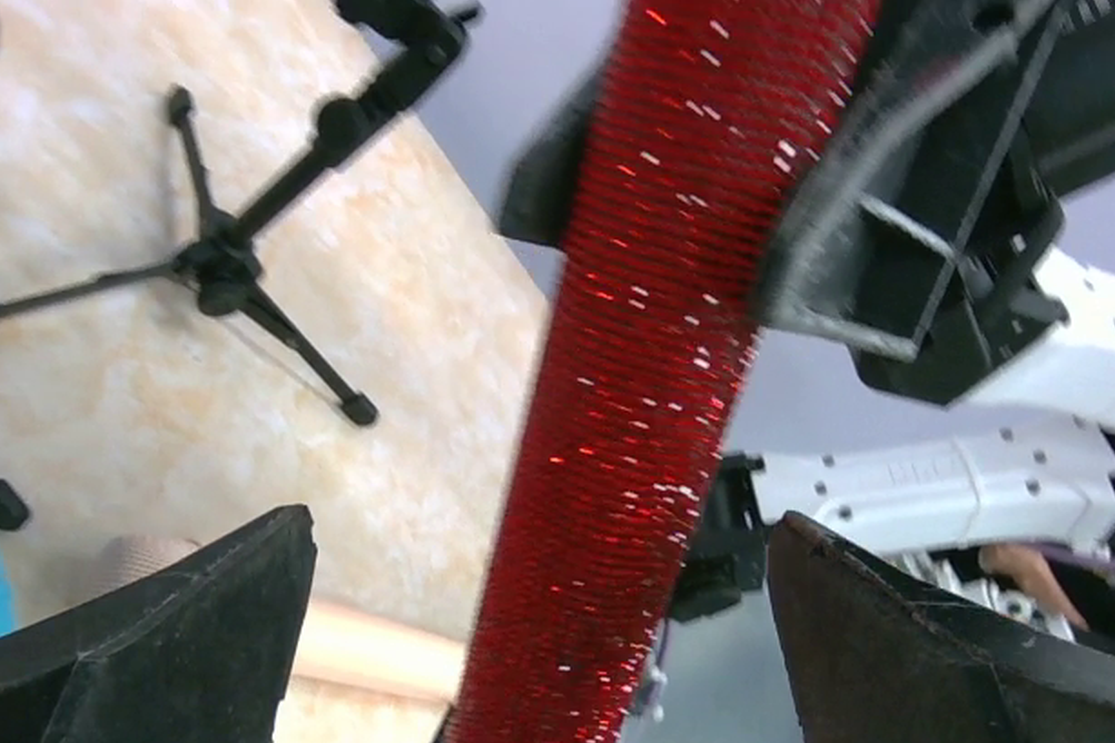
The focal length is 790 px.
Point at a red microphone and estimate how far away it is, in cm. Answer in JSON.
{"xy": [730, 66], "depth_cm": 11.2}
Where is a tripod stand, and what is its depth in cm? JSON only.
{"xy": [217, 266], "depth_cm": 37.4}
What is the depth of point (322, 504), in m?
0.414
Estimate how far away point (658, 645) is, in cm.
61.6
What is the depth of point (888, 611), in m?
0.096
